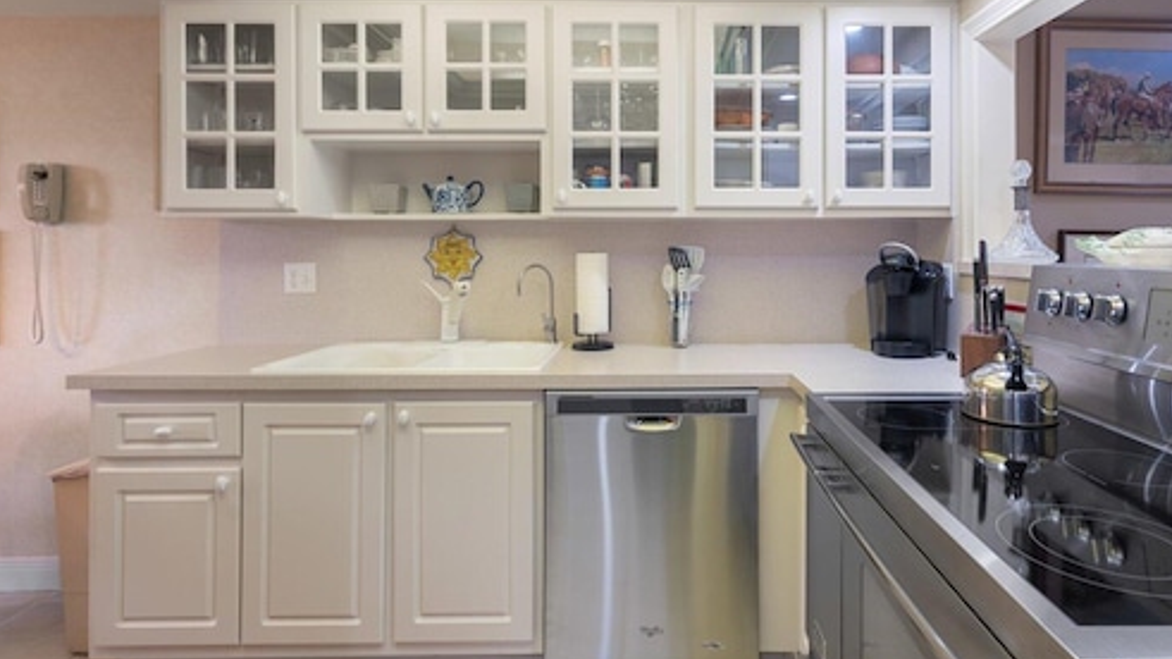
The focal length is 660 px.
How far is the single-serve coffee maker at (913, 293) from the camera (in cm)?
221.1
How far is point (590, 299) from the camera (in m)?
2.336
